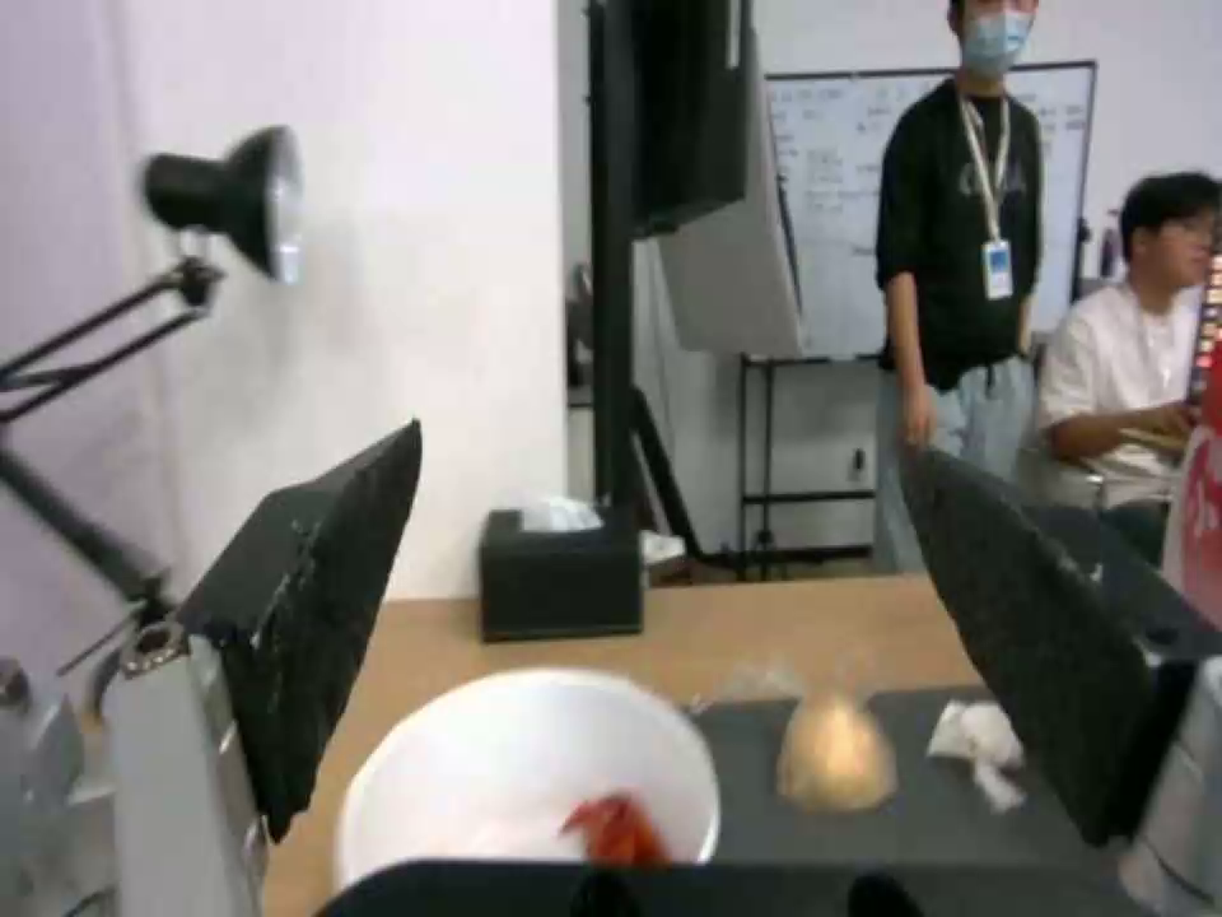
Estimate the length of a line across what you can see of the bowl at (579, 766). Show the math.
Physical size ≈ 23.9 cm
Opposite edges: (348, 786), (711, 756)
Size in pixels = √((711 − 348)² + (786 − 756)²) = 364 px
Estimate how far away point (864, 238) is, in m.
2.744
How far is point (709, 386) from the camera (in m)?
2.902
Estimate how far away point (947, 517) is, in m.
0.114
